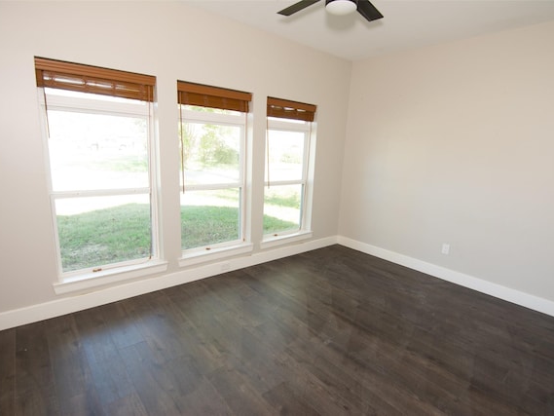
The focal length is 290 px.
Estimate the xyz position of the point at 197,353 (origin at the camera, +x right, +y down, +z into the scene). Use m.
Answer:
(-0.58, 1.05, 2.12)

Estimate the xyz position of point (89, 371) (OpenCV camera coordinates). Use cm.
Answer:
(-122, 107, 192)

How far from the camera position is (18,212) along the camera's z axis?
88.1 inches

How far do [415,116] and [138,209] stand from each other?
11.2ft

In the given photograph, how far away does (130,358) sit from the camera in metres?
2.06

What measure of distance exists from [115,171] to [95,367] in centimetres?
159

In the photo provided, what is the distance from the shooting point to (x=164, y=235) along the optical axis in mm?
2942

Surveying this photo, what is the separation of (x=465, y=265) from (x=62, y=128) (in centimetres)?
427

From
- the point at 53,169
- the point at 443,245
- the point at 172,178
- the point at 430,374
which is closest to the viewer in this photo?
the point at 430,374

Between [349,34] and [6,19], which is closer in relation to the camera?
[6,19]

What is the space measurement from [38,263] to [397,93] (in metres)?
4.23

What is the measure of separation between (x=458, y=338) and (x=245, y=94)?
311cm

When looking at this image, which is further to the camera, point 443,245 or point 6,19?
point 443,245

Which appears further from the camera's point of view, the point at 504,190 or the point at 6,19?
the point at 504,190

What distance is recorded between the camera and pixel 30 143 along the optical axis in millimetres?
2203

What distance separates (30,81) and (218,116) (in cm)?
153

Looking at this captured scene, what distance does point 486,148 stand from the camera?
309 centimetres

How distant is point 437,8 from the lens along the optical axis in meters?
2.49

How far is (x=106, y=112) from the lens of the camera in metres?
2.52

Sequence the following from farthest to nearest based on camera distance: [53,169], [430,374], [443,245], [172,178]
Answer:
[443,245] > [172,178] > [53,169] > [430,374]

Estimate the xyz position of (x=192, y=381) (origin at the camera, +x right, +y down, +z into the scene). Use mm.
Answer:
(-538, 1104, 1867)

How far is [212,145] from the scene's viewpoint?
3.21 metres

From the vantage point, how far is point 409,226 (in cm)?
382
